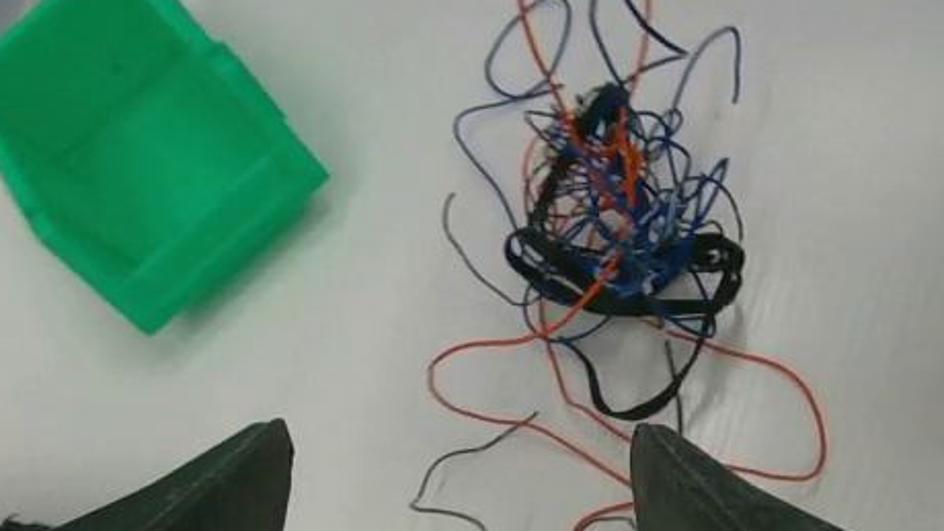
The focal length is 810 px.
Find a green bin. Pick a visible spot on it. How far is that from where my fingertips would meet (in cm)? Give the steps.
Where the fingertips would meet: pixel (458, 437), depth ~ 14.9 cm
Green bin: pixel (148, 158), depth ~ 46.4 cm
Ahead = object depth - fingertip depth = 46.4 - 14.9 = 31.5 cm
Right of the fingertips ~ -19.2 cm
Down from the fingertips ~ -12.7 cm
Total distance = sqrt(ahead**2 + right**2 + down**2) = sqrt(31.5**2 + (-19.2)**2 + (-12.7)**2) = 39.0 cm
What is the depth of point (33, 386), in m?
0.433
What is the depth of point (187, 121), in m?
0.465
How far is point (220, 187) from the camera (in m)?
0.441
